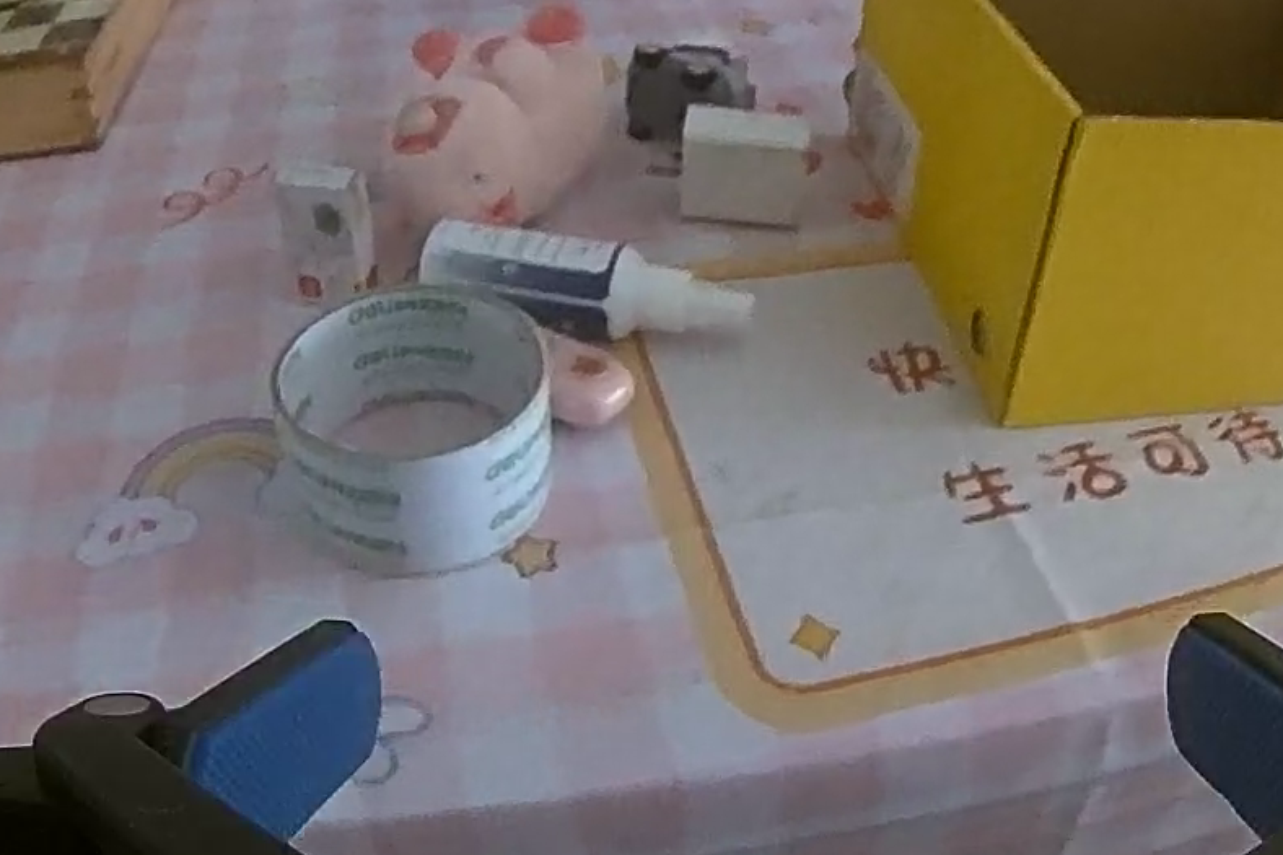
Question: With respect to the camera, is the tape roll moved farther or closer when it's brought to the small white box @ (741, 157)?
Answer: farther

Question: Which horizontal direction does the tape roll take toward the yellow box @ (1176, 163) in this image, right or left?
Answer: right

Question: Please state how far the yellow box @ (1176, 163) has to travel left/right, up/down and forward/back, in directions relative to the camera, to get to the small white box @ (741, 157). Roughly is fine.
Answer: left by 137 millimeters, up by 19 millimeters and forward by 127 millimeters

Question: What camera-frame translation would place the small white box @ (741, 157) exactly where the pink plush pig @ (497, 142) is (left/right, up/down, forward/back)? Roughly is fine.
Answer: left by 90 millimeters, up by 1 millimeter and back by 42 millimeters

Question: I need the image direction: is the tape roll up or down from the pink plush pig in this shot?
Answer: down

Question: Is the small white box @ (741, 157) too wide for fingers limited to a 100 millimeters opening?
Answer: no

